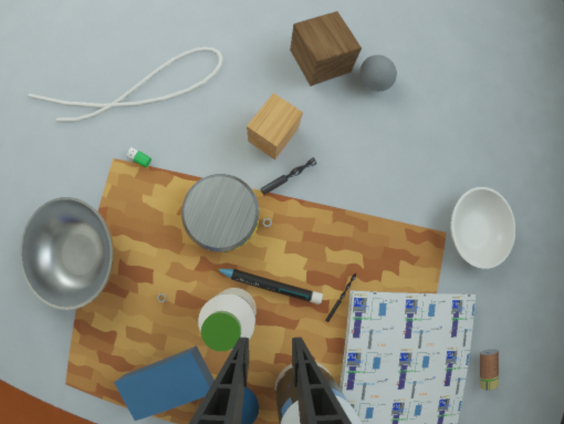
distance the bottle at (225, 323) and the marker at (272, 286)
(in cm) Reply in plain English.
The 3D distance between the bottle at (225, 323) and the marker at (272, 286) comes to 14.1 cm.

Tell me if the marker at (272, 286) is farther away than the bottle at (225, 323). (yes/no)
yes

What depth does the camera see the book at (407, 372) at (cm)? Reply in plain English.
The book at (407, 372) is at a depth of 38.8 cm.

need distance the block at (165, 384) to the book at (407, 372)
(in cm) Reply in plain English.
The distance separating the block at (165, 384) and the book at (407, 372) is roughly 27.8 cm.

Let me check the distance from the can at (220, 213) to point (501, 416). (in cm) Reply in plain English.
The Euclidean distance from the can at (220, 213) to point (501, 416) measures 48.2 cm.

